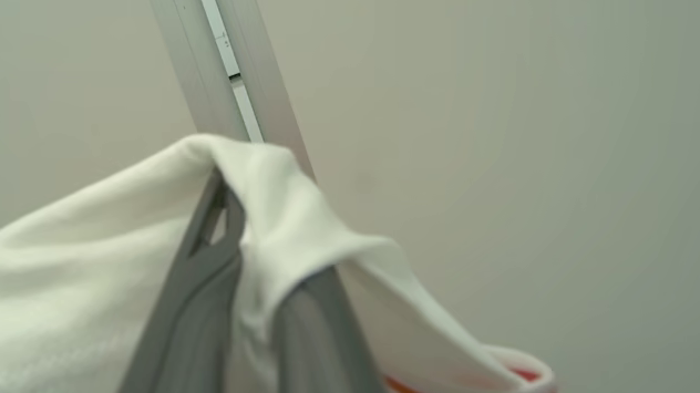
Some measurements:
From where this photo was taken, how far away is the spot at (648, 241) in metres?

0.386 m

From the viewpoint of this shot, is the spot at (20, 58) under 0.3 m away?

No

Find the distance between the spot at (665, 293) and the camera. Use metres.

0.388 m

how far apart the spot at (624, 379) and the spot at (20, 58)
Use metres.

0.456 m

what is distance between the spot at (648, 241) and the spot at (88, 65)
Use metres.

0.388 m

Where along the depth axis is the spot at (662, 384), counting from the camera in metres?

0.390 m

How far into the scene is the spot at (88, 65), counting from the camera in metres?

0.359 m

